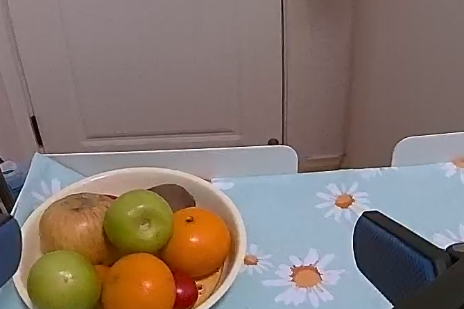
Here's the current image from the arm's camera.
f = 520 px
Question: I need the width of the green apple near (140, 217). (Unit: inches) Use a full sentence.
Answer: The real width of the green apple near (140, 217) is roughly 2.1 inches.

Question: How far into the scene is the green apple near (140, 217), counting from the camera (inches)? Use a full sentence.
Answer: The photo places the green apple near (140, 217) at a depth of 15.1 inches.

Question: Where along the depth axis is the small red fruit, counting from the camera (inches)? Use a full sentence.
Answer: From the look of it, the small red fruit is 15.3 inches from the camera.

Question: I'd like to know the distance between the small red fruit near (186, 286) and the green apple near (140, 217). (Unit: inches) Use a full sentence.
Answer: Measured point to point, the small red fruit near (186, 286) and the green apple near (140, 217) are 2.7 inches apart.

